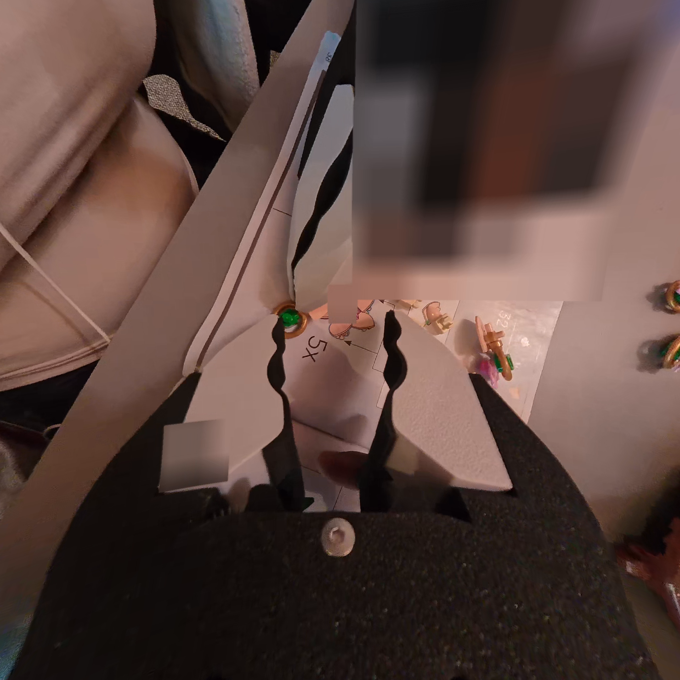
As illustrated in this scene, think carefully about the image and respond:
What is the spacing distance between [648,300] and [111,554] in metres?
0.256

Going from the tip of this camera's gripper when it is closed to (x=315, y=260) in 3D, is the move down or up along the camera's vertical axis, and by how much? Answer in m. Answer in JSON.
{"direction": "up", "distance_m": 0.022}

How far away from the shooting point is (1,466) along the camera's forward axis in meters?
0.183

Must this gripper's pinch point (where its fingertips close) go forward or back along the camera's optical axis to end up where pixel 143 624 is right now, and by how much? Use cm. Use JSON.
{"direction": "back", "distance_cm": 10.3}

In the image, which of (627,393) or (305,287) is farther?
(627,393)

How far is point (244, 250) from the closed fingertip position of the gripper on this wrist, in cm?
6.2

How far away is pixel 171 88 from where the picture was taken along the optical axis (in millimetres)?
681

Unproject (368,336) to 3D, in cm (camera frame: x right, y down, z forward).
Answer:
(1.5, -0.2, 15.2)

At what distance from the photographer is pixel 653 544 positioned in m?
0.153

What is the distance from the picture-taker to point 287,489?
0.139 meters

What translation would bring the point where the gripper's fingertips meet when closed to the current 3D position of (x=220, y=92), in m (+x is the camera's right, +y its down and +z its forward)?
(-0.097, -0.195, 0.093)

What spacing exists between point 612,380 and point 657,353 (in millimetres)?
33

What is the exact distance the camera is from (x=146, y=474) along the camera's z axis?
2.46 inches

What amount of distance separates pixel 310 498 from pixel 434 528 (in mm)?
104

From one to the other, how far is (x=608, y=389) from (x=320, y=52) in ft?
0.809

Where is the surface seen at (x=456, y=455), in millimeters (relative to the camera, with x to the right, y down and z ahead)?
(27, 27, 67)

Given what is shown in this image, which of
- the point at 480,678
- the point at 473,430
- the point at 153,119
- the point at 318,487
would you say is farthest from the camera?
the point at 153,119

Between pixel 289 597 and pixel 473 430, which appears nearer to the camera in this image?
pixel 289 597

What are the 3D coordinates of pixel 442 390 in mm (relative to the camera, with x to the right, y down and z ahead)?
(31, 15, 85)

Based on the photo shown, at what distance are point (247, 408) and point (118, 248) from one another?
0.191m

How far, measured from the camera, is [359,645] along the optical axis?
0.039 m

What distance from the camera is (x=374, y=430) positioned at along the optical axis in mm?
148

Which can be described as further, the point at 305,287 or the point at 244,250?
the point at 244,250

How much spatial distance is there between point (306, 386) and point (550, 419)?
13.4 cm

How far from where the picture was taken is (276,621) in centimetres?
4.0

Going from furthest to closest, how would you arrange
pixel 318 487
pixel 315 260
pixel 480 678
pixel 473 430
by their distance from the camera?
pixel 318 487 → pixel 315 260 → pixel 473 430 → pixel 480 678

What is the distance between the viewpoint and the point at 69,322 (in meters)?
0.194
